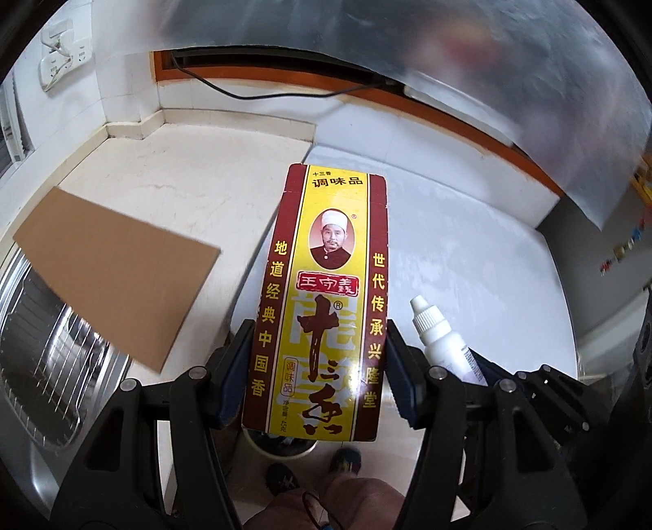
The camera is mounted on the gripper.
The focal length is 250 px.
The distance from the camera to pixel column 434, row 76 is 30.2 centimetres.
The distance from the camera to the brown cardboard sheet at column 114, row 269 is 26.3 centimetres.
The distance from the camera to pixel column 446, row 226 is 41.9 centimetres.
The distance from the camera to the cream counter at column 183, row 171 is 40.2 centimetres.
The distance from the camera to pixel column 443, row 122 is 39.1 centimetres.
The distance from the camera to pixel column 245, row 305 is 27.7 centimetres.
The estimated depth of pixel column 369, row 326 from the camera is 11.1 centimetres.
